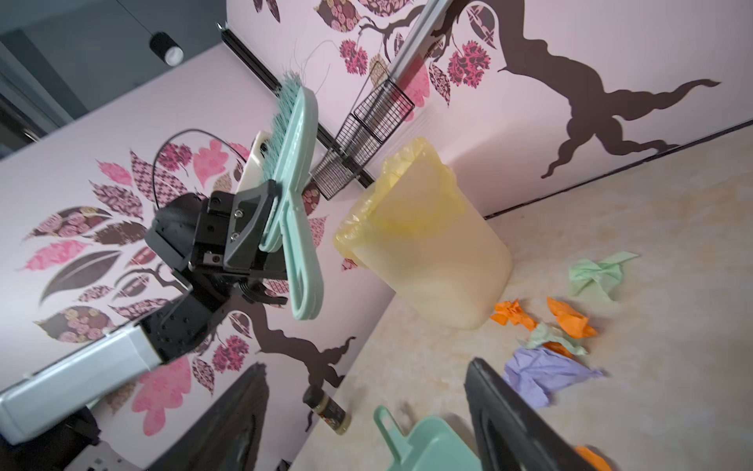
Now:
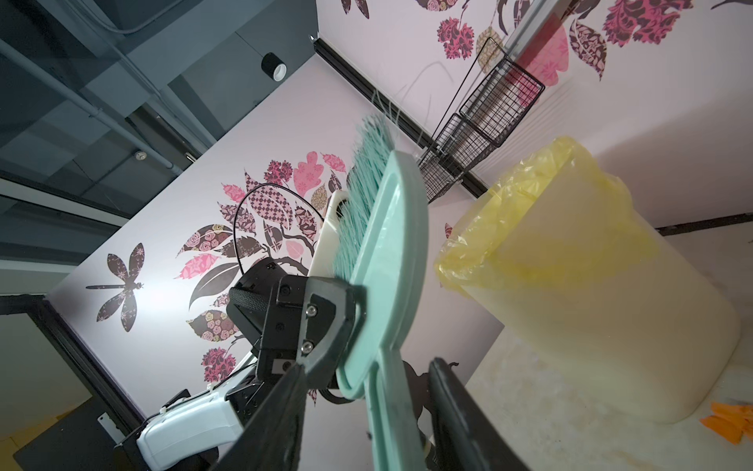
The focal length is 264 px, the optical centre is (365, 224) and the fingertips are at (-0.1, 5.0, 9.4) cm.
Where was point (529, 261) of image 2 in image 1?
[394, 218]
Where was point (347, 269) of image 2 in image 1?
[269, 175]
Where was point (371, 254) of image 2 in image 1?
[286, 157]
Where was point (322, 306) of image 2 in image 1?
[247, 209]
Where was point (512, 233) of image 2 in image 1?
[385, 198]
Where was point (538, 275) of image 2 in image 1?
[399, 228]
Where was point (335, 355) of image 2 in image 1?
[258, 231]
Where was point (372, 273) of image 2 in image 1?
[286, 169]
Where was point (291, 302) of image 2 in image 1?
[221, 210]
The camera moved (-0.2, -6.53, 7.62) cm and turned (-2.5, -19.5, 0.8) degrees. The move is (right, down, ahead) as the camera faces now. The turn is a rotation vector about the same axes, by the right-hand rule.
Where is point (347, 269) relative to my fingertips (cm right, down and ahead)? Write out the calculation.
In image 1: (269, 175)
Lens distortion: small, but non-square pixels can throw off triangulation
Depth by eye ≈ 16.9 cm
Right of the camera ≈ -1.2 cm
Down from the camera ≈ 2.7 cm
From the fingertips = (right, down, depth) − fingertips = (-1.2, 2.7, 16.9) − (-0.1, 5.0, 9.4) = (-1.1, -2.3, 7.5) cm
Would the fingertips close on that exact spot? no
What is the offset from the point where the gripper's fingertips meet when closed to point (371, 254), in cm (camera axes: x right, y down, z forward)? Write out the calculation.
In image 1: (286, 157)
Lens distortion: small, but non-square pixels can throw off triangulation
Depth by eye ≈ 12.6 cm
Right of the camera = (x − centre x) × depth ÷ focal length = (371 − 365) × 12.6 ÷ 264 = 0.3 cm
Down from the camera = (y − centre y) × depth ÷ focal length = (254 − 224) × 12.6 ÷ 264 = 1.4 cm
From the fingertips = (right, down, depth) − fingertips = (0.3, 1.4, 12.6) − (-0.1, 5.0, 9.4) = (0.4, -3.6, 3.2) cm
Would the fingertips close on that exact spot? no
